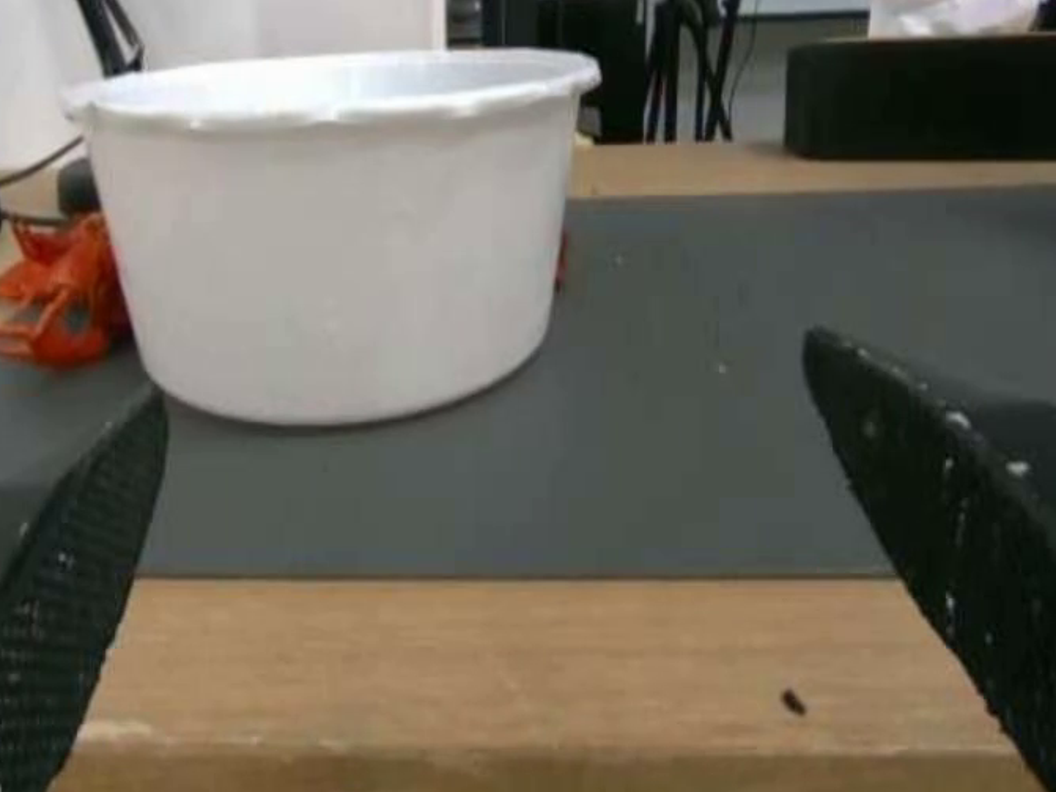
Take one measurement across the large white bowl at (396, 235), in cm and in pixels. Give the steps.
Actual size: about 17.0 cm
Endpoints: (117, 251), (558, 227)
Size in pixels = sqrt((558 - 117)^2 + (251 - 227)^2) = 442 px
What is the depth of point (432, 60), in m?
0.434
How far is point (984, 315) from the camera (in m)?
0.348
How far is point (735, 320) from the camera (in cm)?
35.7
